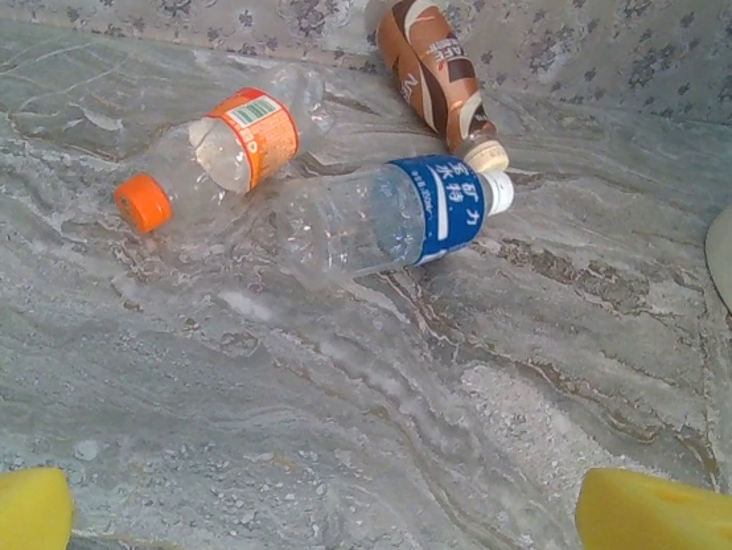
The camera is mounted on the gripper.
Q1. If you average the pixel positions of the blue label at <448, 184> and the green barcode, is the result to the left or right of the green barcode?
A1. Right.

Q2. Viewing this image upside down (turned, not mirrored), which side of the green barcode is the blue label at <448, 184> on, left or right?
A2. Left.

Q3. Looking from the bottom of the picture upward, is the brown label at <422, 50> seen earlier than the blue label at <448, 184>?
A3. No.

